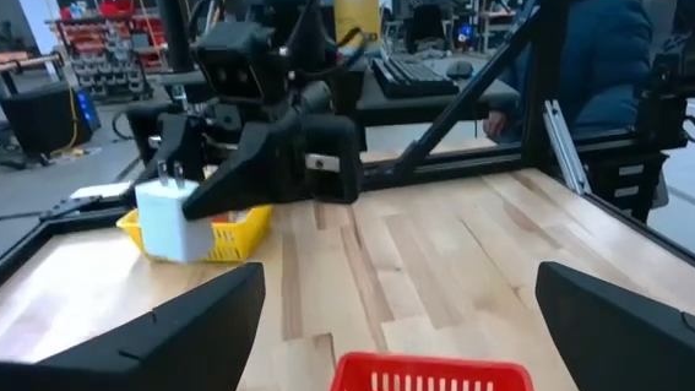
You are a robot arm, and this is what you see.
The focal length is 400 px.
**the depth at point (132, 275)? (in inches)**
roughly 17.9 in

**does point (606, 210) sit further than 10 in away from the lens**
yes

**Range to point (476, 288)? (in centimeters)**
roughly 37.7 cm

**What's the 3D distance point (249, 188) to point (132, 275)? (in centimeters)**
roughly 27.8 cm

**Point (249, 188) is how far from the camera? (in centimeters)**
roughly 26.2 cm

